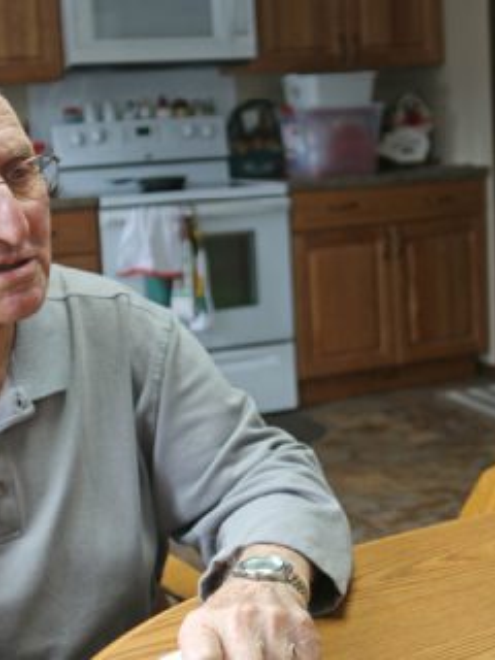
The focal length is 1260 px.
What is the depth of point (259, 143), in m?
4.824
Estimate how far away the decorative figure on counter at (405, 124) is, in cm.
501.6
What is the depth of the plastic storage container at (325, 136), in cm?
476.6
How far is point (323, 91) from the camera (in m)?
4.719
